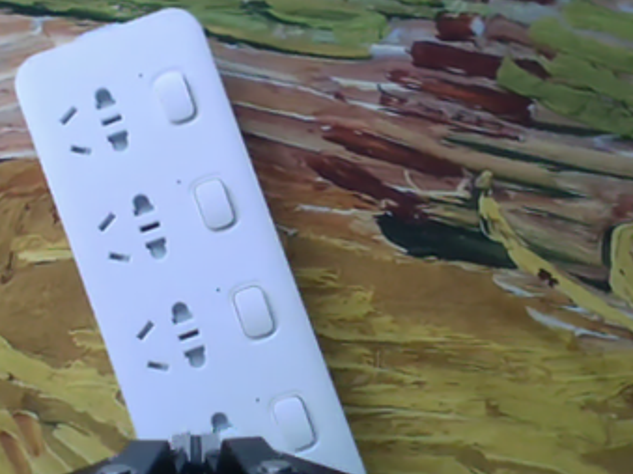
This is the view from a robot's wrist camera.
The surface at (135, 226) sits 295 mm from the camera.
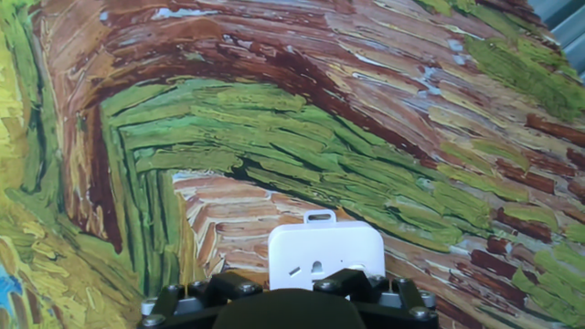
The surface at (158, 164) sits 275 mm from the camera.
